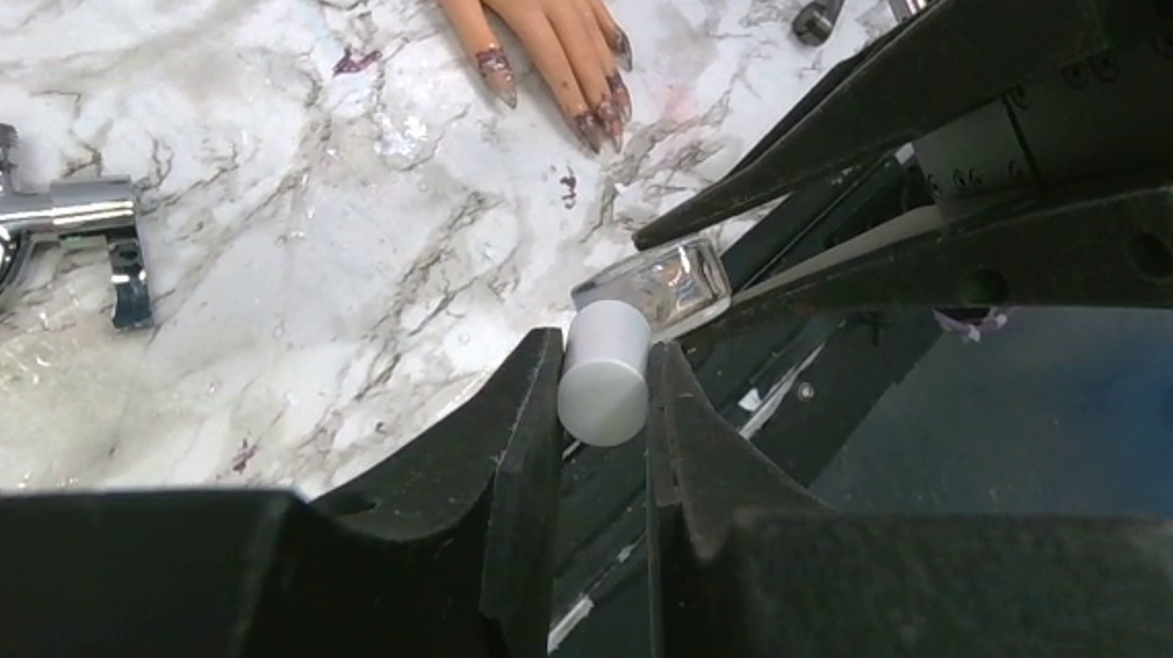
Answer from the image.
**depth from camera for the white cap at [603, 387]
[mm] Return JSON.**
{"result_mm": 127}

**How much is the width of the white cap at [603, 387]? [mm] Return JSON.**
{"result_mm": 13}

